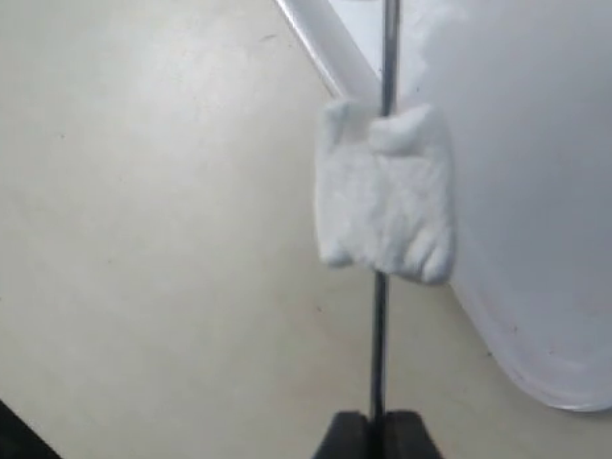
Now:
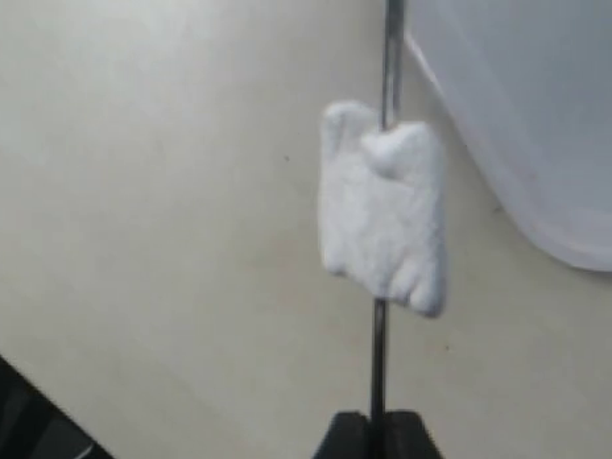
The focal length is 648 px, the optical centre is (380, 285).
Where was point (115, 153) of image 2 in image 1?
[175, 301]
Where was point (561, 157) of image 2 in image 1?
[536, 315]
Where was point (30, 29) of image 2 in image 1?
[106, 199]
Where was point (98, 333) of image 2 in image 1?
[158, 452]
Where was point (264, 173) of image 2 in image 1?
[297, 320]
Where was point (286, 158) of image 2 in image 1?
[315, 309]
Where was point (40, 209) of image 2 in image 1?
[111, 346]
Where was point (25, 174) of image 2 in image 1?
[99, 317]
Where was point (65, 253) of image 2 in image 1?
[132, 384]
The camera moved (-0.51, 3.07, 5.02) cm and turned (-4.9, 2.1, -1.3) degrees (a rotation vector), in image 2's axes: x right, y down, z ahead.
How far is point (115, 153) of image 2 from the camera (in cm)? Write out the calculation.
Match in image 1: (175, 301)
Lens distortion: small
With the camera's turn undone = (175, 301) rotated by (4.9, -2.1, 1.3) degrees = (148, 240)
Shift in y = 240 - 153 = 87 px
Pixels from centre = 240 - 285 = -45 px
Depth = (focal length * move down - pixels from centre * move ahead) / shift = (648 * 3.07 - (-45) * 5.02) / 87 = (1989.36 - (-225.9)) / 87 = 2215.26 / 87 = 25.5 cm
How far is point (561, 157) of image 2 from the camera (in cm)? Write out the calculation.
Match in image 1: (536, 315)
Lens distortion: small
With the camera's turn undone = (536, 315) rotated by (4.9, -2.1, 1.3) degrees = (511, 263)
Shift in y = 263 - 157 = 106 px
Pixels from centre = 263 - 285 = -22 px
Depth = (focal length * move down - pixels from centre * move ahead) / shift = (648 * 3.07 - (-22) * 5.02) / 106 = (1989.36 - (-110.44)) / 106 = 2099.8 / 106 = 19.8 cm
